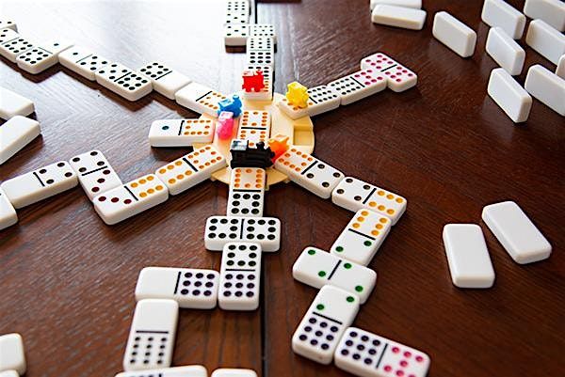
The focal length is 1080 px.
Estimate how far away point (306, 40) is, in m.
0.861
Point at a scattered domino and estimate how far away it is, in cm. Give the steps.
Pixel: (179, 286)
Endpoints: (137, 281), (217, 290)
Span in pixels = √((217 − 137)² + (290 − 281)²) = 81 px
Actual span ≈ 4.8 cm
Distance from the camera = focal length × actual span / span in pixels = 1080 × 4.8 / 81 = 64.0 cm
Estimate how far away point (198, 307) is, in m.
0.637
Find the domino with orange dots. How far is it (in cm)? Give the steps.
Pixel: (130, 198)
Endpoints: (96, 212), (166, 186)
Span in pixels = √((166 − 96)² + (212 − 186)²) = 75 px
Actual span ≈ 4.8 cm
Distance from the camera = focal length × actual span / span in pixels = 1080 × 4.8 / 75 = 69.1 cm
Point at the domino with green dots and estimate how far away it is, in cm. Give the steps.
Pixel: (333, 273)
Endpoints: (295, 261), (374, 285)
Span in pixels = √((374 − 295)² + (285 − 261)²) = 83 px
Actual span ≈ 5.0 cm
Distance from the camera = focal length × actual span / span in pixels = 1080 × 5.0 / 83 = 65.1 cm
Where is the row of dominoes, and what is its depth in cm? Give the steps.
Pixel: (354, 86)
Endpoints: (282, 111), (407, 68)
Span in pixels = √((407 − 282)² + (111 − 68)²) = 132 px
Actual span ≈ 9.8 cm
Distance from the camera = focal length × actual span / span in pixels = 1080 × 9.8 / 132 = 80.2 cm
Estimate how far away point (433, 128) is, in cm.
77.2
